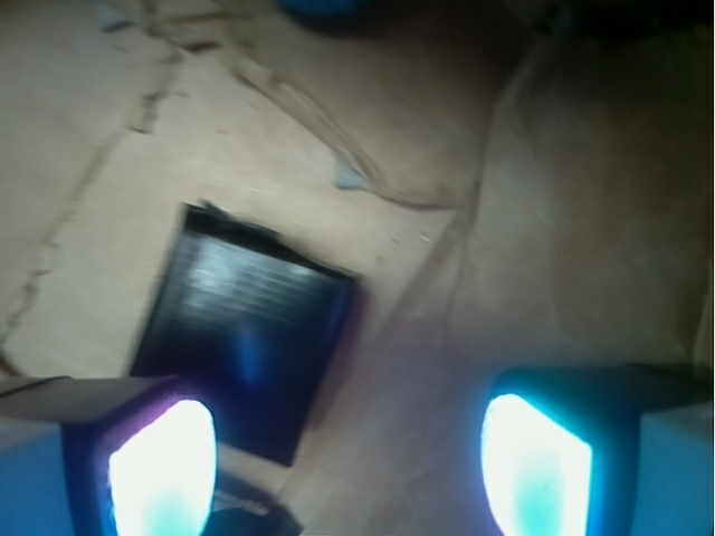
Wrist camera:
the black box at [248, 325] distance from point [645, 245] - 11.2 centimetres
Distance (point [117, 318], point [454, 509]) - 11.1 centimetres
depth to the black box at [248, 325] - 8.2 centimetres
